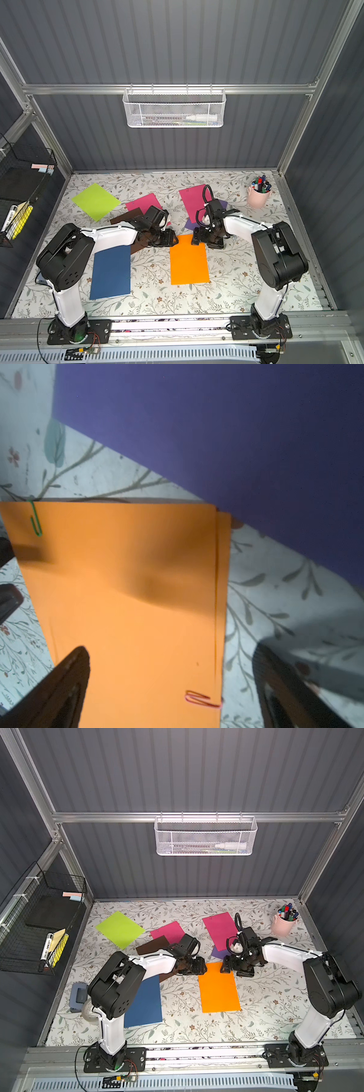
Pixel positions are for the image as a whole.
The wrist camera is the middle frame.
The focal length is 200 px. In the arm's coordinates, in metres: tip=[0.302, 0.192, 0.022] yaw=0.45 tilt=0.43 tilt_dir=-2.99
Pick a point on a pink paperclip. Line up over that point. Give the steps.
Pink paperclip: pixel (202, 700)
Where the gripper would land: (186, 635)
Offset right in the picture ≈ 0.011 m
Offset up in the picture ≈ -0.042 m
Picture right, in the arm's axes = (cos(yaw), sin(yaw)) = (cos(0.45), sin(0.45)) = (0.900, 0.435)
Picture up, in the arm's axes = (-sin(yaw), cos(yaw)) = (-0.435, 0.900)
Move = offset right · picture right + offset up · picture up = 0.011 · (0.900, 0.435) + (-0.042) · (-0.435, 0.900) = (0.028, -0.033) m
New position = tip + move = (0.302, 0.192) + (0.028, -0.033) = (0.330, 0.159) m
Distance to move = √(0.028² + (-0.033)²) = 0.043 m
Already lined up (within 0.02 m)? 0.043 ≥ 0.02, so no
